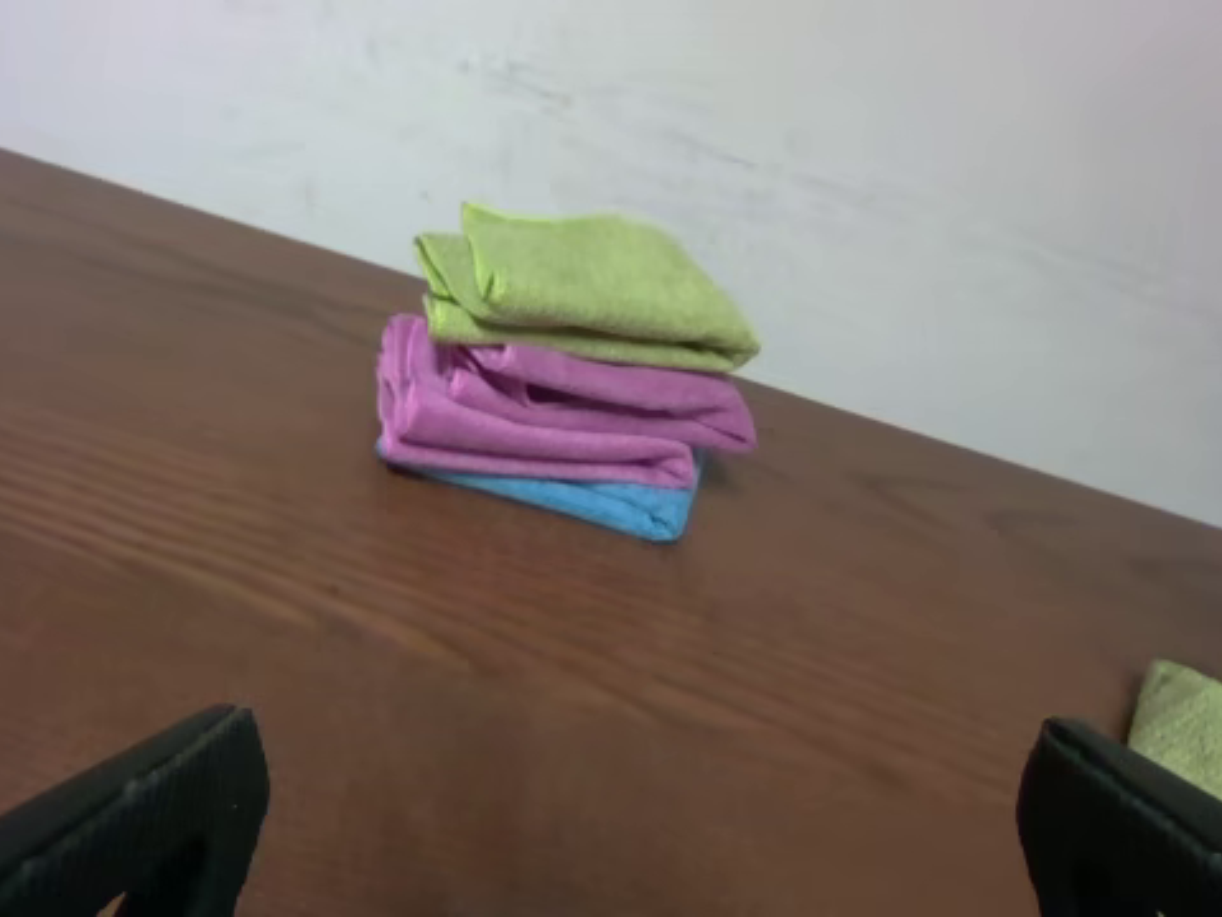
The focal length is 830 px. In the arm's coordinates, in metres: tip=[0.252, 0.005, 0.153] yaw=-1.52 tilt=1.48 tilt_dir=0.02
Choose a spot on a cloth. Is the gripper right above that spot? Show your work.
Cloth: pixel (584, 284)
Where the gripper would land: below the picture
Error right in the picture ~ -0.008 m
Error up in the picture ~ 0.312 m
Picture right, in the arm's axes = (cos(yaw), sin(yaw)) = (cos(-1.52), sin(-1.52)) = (0.051, -0.999)
Picture up, in the arm's axes = (-sin(yaw), cos(yaw)) = (0.999, 0.051)
Move = error right * picture right + error up * picture up = -0.008 * (0.051, -0.999) + 0.312 * (0.999, 0.051) = (0.311, 0.024) m
Goal = tip + move = (0.252, 0.005) + (0.311, 0.024) = (0.563, 0.029) m
Length of the move = sqrt(0.311**2 + 0.024**2) = 0.312 m
Lined up (within 0.02 m)? 0.312 >= 0.02, so no
